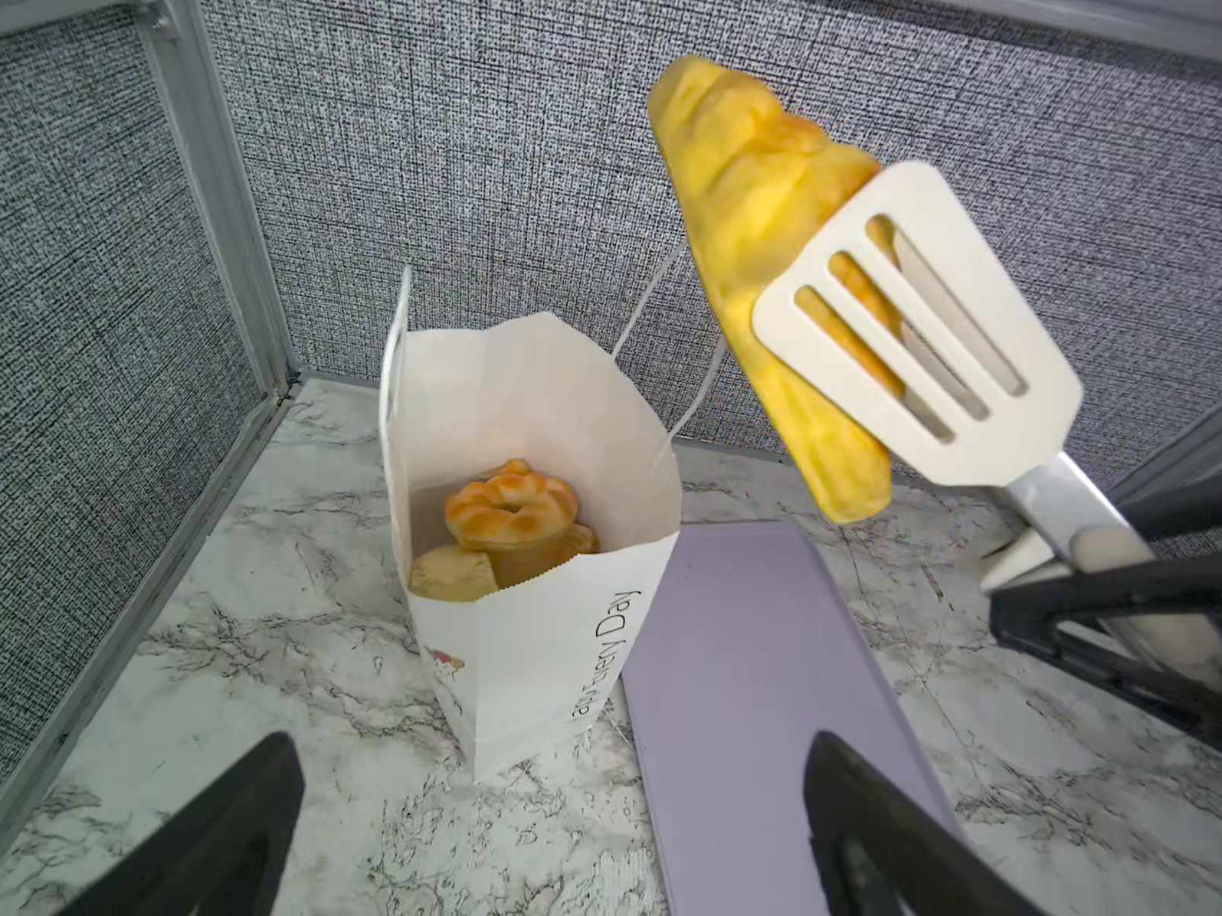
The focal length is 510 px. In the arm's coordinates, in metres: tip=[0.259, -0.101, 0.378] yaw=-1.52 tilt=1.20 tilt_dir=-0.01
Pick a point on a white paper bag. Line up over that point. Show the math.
White paper bag: pixel (512, 390)
Spot straight below the gripper: (467, 914)
Offset right in the picture ≈ 0.003 m
Offset up in the picture ≈ 0.295 m
Picture right, in the arm's axes = (cos(yaw), sin(yaw)) = (cos(-1.52), sin(-1.52)) = (0.051, -0.999)
Picture up, in the arm's axes = (-sin(yaw), cos(yaw)) = (0.999, 0.051)
Move = offset right * picture right + offset up * picture up = 0.003 * (0.051, -0.999) + 0.295 * (0.999, 0.051) = (0.295, 0.012) m
Goal = tip + move = (0.259, -0.101) + (0.295, 0.012) = (0.554, -0.089) m
Length of the move = sqrt(0.295^2 + 0.012^2) = 0.295 m
Already lined up (within 0.02 m)? 0.295 >= 0.02, so no
